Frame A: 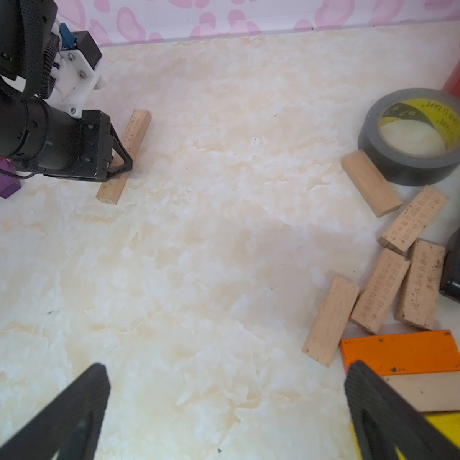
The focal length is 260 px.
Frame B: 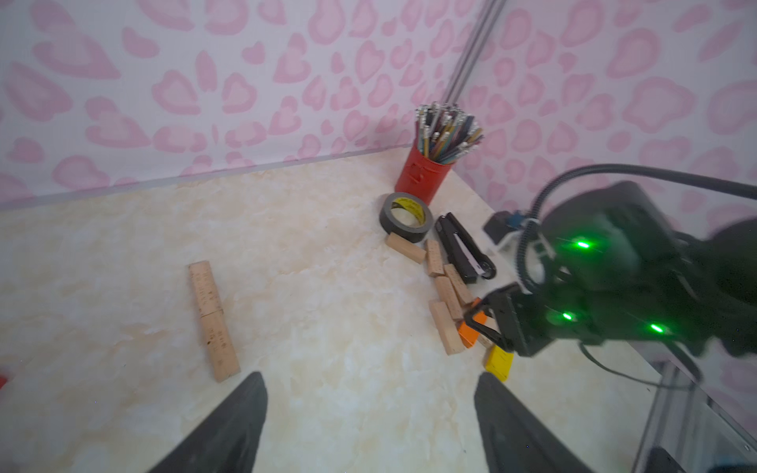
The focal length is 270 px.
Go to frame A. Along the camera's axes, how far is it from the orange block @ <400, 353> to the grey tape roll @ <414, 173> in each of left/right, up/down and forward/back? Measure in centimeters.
right by 5 centimeters; up by 15 centimeters; forward by 5 centimeters
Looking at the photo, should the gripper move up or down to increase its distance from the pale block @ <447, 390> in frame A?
up
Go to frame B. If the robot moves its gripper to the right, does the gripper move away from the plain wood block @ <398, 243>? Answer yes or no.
no
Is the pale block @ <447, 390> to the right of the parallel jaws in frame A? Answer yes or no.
yes
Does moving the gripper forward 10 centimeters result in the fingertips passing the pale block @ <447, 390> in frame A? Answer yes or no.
yes
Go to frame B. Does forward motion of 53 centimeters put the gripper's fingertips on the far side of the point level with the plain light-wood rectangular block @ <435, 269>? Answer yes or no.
yes
